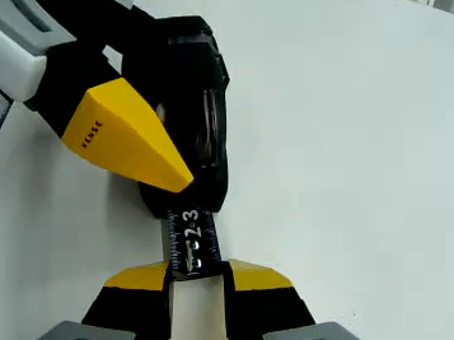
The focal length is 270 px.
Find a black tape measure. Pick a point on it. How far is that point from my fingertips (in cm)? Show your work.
Where the fingertips would meet: pixel (198, 259), depth ≈ 12.5 cm
Black tape measure: pixel (190, 229), depth ≈ 11.8 cm
Ahead = object depth − fingertip depth = 11.8 − 12.5 = -0.7 cm
Right of the fingertips ≈ -0.4 cm
Down from the fingertips ≈ -1.9 cm
Total distance = √(ahead² + right² + down²) = √((-0.7)² + (-0.4)² + (-1.9)²) = 2.1 cm
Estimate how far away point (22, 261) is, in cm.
12.4
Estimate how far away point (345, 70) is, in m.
0.227
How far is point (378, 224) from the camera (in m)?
0.126
